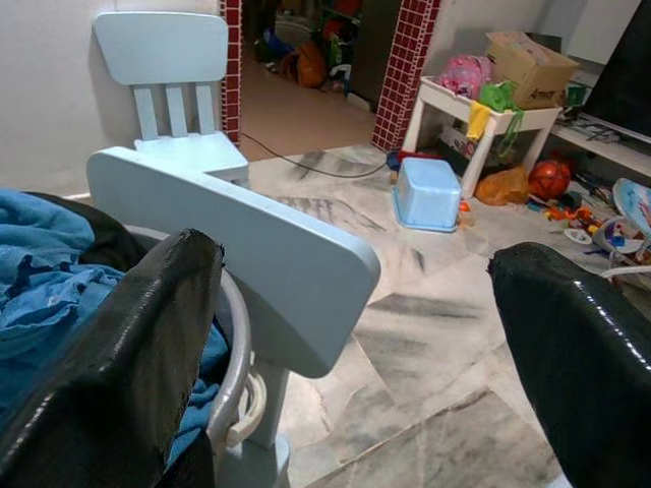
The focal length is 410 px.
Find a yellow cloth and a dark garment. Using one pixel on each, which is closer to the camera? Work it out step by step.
Yellow cloth: pixel (480, 112), depth ≈ 168.1 cm
Dark garment: pixel (116, 249), depth ≈ 42.2 cm
Compare the depths: 42.2 < 168.1
Closer: dark garment
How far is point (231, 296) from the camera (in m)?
0.394
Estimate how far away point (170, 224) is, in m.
0.472
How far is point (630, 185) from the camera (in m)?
1.370
